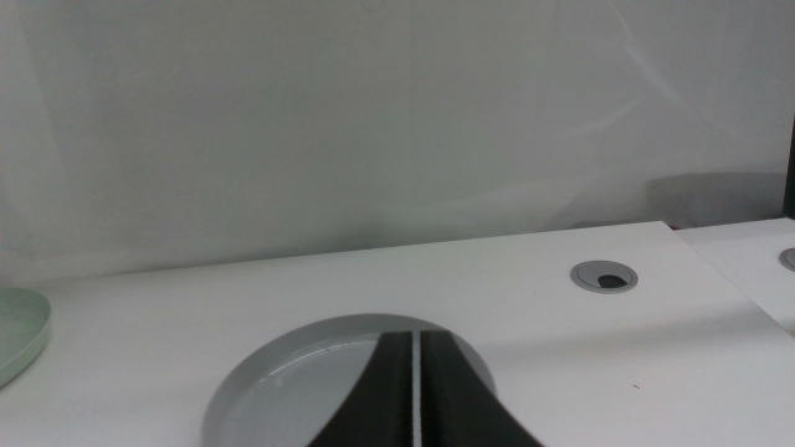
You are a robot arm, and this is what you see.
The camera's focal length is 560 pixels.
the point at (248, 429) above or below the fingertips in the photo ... below
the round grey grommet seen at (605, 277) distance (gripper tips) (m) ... 0.439
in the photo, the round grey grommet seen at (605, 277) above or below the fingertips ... above
